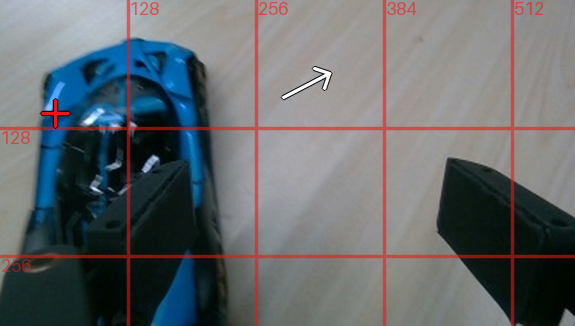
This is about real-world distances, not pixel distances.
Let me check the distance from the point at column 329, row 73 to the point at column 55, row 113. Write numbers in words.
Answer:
Thirteen centimetres.
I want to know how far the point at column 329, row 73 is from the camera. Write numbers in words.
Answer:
Eighteen centimetres.
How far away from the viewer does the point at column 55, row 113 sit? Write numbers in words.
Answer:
Fourteen centimetres.
